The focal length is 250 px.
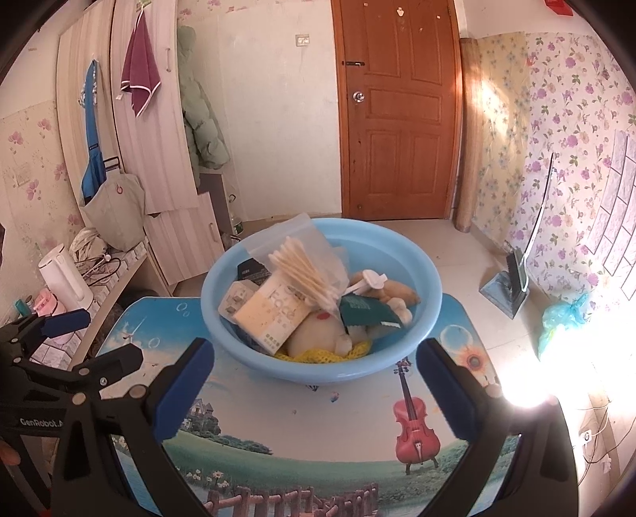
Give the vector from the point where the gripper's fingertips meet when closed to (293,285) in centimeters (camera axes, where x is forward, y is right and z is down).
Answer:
(7.7, -1.9, -2.2)

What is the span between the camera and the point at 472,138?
4.013 feet

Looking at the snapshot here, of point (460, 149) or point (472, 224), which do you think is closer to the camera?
point (460, 149)

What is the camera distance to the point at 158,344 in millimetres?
294

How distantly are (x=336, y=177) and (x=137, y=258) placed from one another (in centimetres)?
127.0

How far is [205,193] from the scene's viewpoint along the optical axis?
95.3 centimetres

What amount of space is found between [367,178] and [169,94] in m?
1.297

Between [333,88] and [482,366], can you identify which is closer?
[482,366]

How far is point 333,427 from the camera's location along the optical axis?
0.202 m

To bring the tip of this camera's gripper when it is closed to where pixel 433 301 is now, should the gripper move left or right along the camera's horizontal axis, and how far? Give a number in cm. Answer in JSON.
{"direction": "right", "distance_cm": 11.0}

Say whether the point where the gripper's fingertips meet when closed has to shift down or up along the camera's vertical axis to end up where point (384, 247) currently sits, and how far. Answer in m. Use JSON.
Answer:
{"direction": "up", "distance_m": 0.064}

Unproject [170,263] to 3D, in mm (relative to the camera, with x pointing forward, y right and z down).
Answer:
(1039, -701, -25)

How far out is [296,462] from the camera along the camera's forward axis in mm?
173

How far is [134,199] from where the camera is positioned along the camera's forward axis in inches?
29.78

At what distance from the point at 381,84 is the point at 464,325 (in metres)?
1.504

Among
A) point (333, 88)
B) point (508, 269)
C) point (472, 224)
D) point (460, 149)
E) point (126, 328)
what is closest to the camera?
point (126, 328)

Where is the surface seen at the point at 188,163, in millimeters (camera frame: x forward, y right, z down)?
(733, -451, -376)

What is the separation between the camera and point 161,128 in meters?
0.636

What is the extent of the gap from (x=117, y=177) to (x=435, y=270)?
1.043 meters

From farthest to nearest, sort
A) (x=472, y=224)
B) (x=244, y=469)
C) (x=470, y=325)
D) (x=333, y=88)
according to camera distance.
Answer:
1. (x=472, y=224)
2. (x=333, y=88)
3. (x=470, y=325)
4. (x=244, y=469)

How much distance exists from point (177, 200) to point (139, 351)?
2.871 ft

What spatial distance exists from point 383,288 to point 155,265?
3.588 ft

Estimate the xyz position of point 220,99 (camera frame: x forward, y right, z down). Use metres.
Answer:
(1.150, -0.575, -1.037)

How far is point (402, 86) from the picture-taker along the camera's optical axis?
3.777 ft

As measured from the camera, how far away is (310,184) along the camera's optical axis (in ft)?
5.111

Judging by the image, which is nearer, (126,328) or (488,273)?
(126,328)

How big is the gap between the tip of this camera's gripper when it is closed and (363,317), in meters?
0.062
